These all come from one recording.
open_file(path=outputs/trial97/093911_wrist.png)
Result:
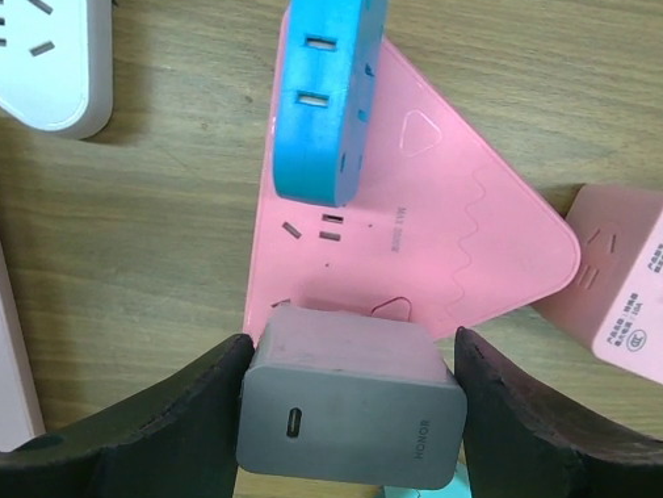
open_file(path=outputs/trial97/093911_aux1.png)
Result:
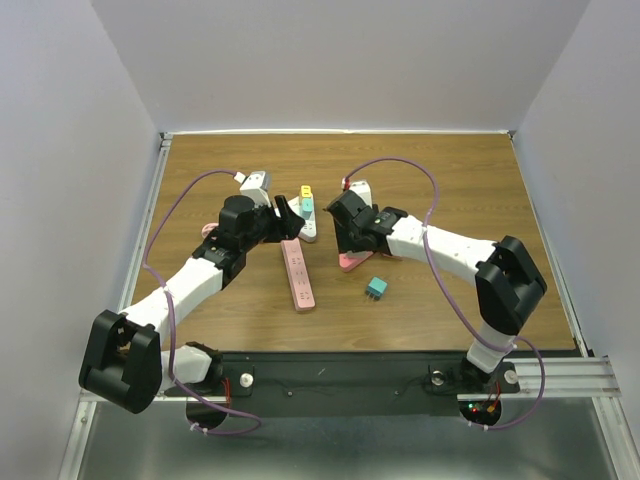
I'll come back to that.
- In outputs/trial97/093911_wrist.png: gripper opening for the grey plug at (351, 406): 2.1 inches
